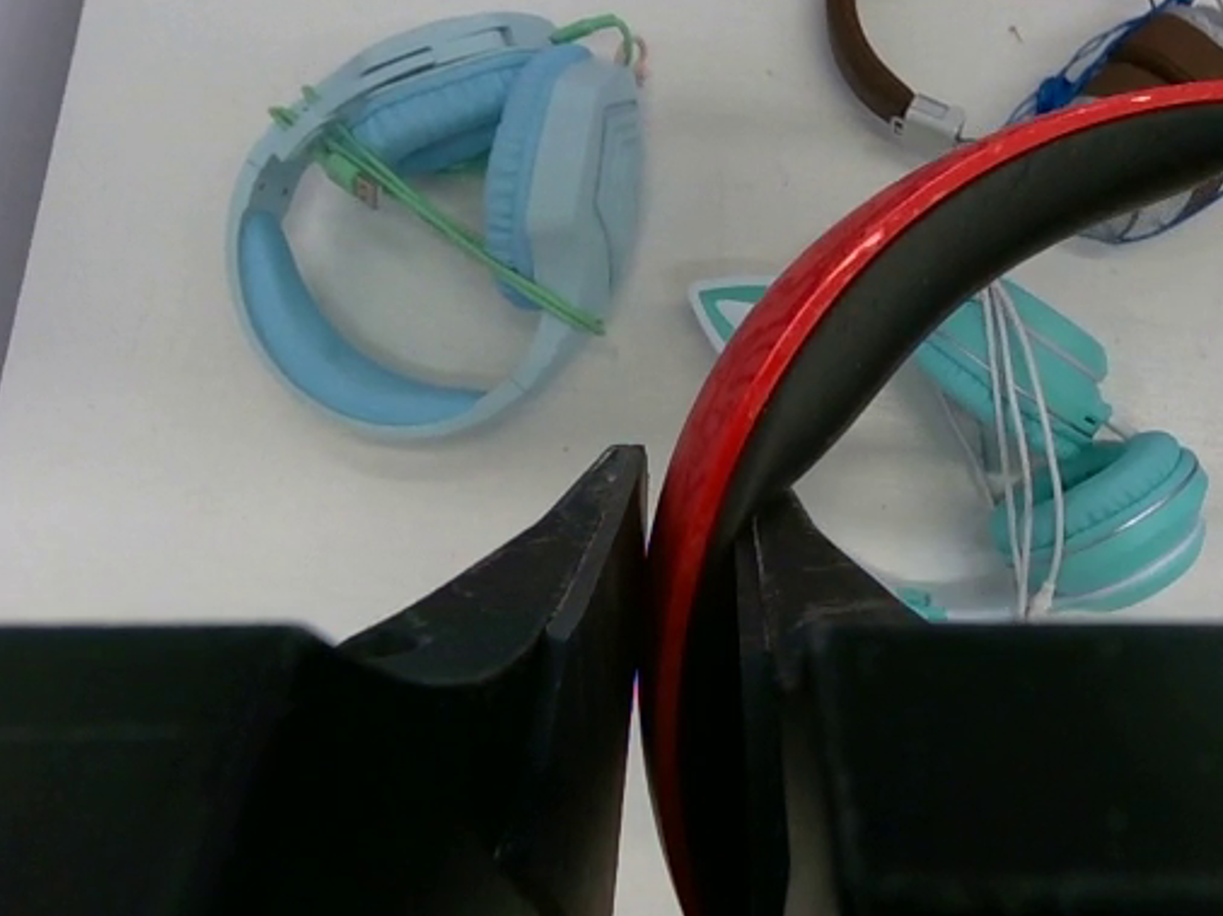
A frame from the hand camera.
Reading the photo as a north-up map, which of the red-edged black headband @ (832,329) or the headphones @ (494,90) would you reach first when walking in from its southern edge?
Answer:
the red-edged black headband
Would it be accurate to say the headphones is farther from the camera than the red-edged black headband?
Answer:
yes
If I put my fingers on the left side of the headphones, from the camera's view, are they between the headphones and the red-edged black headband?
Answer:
no
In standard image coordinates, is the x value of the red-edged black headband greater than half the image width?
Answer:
yes
